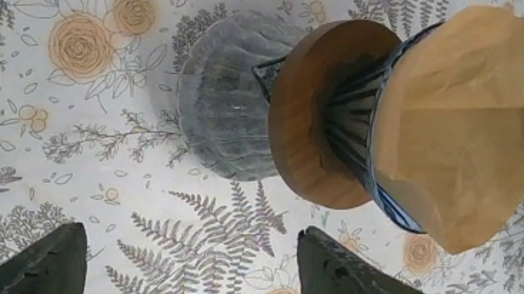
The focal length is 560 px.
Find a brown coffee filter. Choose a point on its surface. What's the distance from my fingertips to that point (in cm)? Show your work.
Where the fingertips would meet: at (189, 237), depth: about 14.9 cm
Brown coffee filter: at (466, 99), depth: about 21.1 cm
Forward = object depth - fingertip depth = 21.1 - 14.9 = 6.2 cm
Right of the fingertips: about 10.5 cm
Down from the fingertips: about -4.4 cm
Straight-line distance = sqrt(forward^2 + right^2 + down^2) = sqrt(6.2^2 + 10.5^2 + (-4.4)^2) = 13.0 cm
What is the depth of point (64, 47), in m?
0.334
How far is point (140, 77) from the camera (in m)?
0.356
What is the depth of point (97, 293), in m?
0.353
